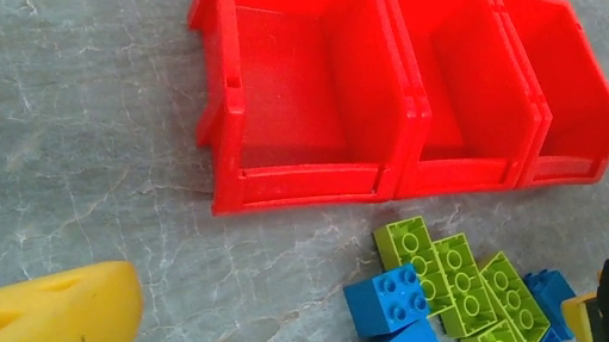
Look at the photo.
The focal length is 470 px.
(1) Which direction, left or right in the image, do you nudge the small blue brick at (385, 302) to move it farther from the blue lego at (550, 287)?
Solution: left
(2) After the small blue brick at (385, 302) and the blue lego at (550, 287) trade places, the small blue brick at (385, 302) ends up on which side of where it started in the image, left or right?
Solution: right
